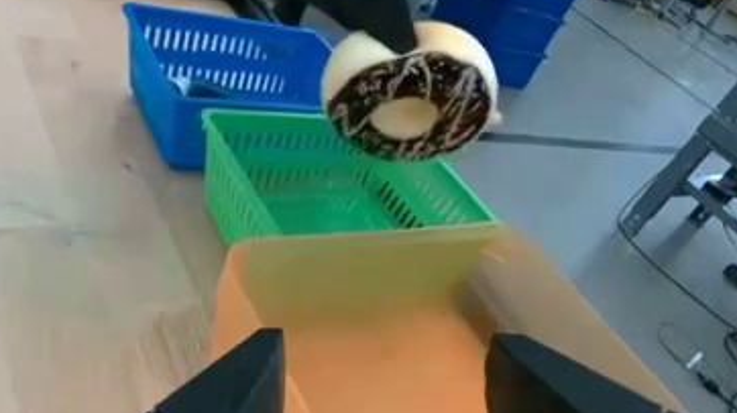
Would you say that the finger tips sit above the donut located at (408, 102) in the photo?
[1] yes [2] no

2

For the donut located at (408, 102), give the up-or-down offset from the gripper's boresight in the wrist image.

0.8 cm up

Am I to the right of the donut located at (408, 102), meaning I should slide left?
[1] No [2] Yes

1

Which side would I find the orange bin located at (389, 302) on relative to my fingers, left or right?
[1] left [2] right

2

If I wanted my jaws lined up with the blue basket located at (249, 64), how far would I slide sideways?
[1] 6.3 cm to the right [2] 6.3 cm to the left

2

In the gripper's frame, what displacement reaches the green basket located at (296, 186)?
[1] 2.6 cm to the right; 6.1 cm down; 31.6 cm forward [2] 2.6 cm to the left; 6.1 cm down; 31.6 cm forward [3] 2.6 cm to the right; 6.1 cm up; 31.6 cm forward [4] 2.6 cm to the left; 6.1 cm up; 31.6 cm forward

2

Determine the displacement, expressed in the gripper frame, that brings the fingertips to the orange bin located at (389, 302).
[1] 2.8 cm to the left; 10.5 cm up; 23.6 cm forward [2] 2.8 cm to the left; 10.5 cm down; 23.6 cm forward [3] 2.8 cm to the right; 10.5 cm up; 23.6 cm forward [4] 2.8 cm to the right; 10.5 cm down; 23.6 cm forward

4

